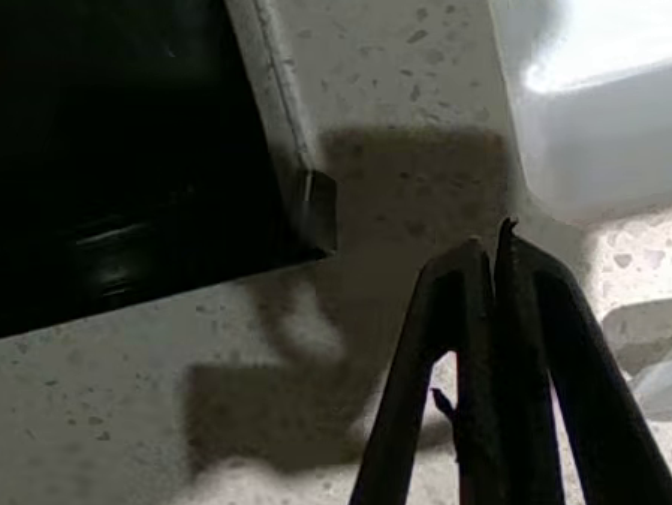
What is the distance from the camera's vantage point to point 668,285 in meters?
0.24

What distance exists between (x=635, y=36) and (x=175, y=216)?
0.378 feet

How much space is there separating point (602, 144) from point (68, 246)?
0.13m

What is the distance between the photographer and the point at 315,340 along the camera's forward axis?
0.25 metres

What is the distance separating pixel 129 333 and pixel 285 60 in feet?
0.26

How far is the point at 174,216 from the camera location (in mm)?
224

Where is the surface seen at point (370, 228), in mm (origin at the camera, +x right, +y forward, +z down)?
(9, 240, -6)

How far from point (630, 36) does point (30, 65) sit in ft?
0.45

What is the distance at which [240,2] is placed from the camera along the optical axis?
217 mm

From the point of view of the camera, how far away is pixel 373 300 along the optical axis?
245 mm

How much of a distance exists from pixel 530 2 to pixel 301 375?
10.8 cm

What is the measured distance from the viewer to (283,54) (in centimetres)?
22.9

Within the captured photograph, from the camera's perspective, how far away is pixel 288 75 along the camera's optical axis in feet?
0.75

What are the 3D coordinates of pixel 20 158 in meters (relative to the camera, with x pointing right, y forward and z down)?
(-0.070, 0.226, -0.021)

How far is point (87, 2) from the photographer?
0.705 feet

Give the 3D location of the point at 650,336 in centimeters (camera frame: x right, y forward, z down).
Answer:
(8.1, 24.4, 2.1)

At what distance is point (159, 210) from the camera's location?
0.742 feet
